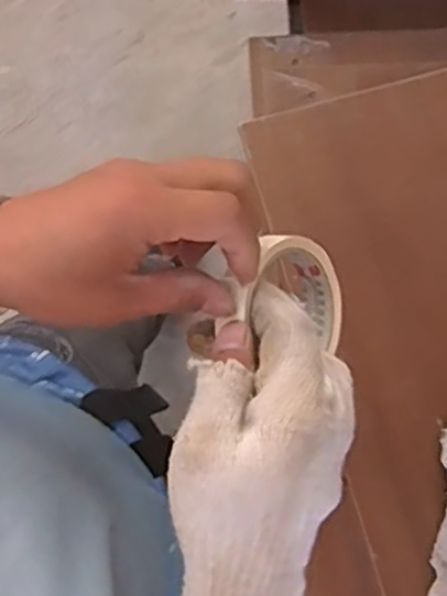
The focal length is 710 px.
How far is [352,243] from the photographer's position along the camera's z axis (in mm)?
697

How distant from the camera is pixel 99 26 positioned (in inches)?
57.07

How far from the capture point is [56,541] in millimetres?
358

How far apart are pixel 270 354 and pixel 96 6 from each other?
52.09 inches

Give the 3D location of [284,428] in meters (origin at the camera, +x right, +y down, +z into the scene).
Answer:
(0.027, 0.054, 0.322)

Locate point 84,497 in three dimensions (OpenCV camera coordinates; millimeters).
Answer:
(-73, 101, 397)

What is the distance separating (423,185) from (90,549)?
1.566 ft

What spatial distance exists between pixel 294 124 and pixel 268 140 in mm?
32

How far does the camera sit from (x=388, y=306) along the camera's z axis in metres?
0.686

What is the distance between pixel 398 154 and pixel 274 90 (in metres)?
0.142

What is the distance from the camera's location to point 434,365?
667 mm

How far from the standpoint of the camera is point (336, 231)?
0.698 metres

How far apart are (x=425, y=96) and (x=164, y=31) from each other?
2.940 ft

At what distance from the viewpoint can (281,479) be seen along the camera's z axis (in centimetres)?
32.0

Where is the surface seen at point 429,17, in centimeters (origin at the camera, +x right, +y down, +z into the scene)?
(24.2, -32.8, 78.7)

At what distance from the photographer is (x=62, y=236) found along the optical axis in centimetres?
32.1

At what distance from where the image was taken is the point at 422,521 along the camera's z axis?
641 millimetres
